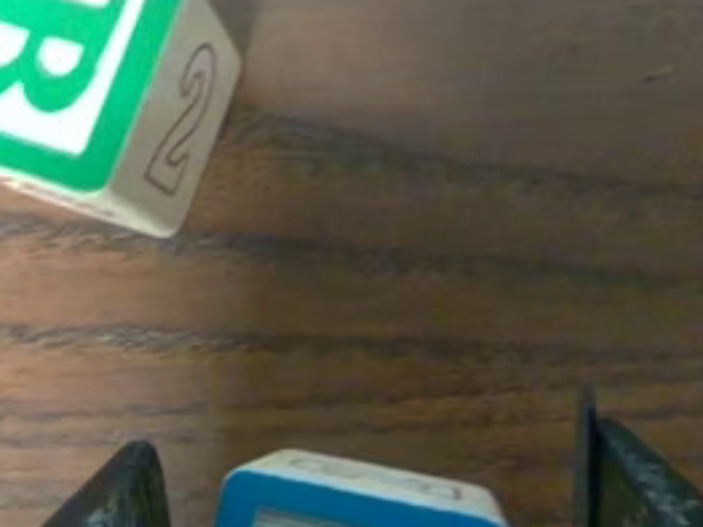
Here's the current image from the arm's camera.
Looking through the camera, the point at (244,209) is about 5.0 in away.
From the point at (656,306) to the point at (661,185) it is 0.7 in.
The distance from the camera to the point at (332,268) is 4.9 in.
The distance from the camera to the point at (60,199) is 4.4 in.
